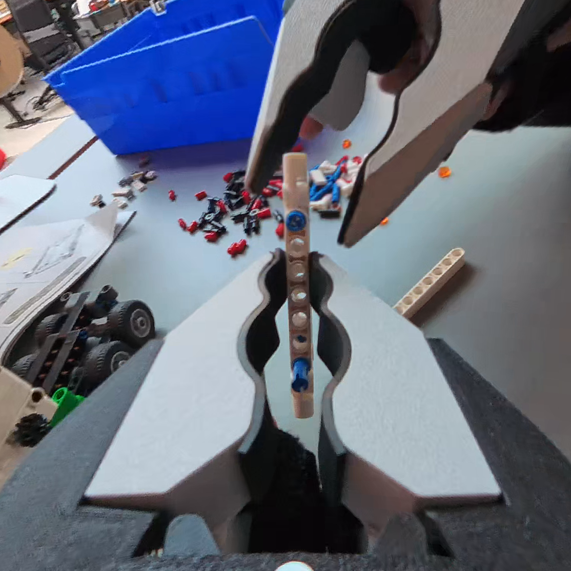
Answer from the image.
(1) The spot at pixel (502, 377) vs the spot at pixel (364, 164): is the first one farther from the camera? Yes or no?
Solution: Yes.
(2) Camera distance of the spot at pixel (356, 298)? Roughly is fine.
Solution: Roughly 11 centimetres.
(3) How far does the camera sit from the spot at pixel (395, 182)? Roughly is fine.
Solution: Roughly 13 centimetres.
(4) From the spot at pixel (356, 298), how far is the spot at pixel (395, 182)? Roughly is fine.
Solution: Roughly 5 centimetres.
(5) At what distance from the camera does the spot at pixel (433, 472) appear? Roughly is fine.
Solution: Roughly 7 centimetres.
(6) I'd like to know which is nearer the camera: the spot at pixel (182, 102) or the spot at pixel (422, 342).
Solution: The spot at pixel (422, 342).
